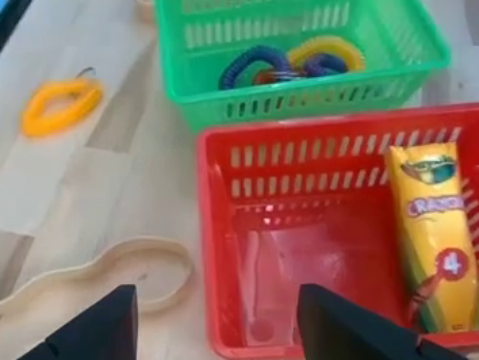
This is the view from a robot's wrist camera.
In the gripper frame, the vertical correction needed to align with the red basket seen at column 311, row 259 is 1.8 inches down.
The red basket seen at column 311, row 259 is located 5.6 inches from the end effector's fingertips.
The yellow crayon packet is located 5.6 inches from the end effector's fingertips.
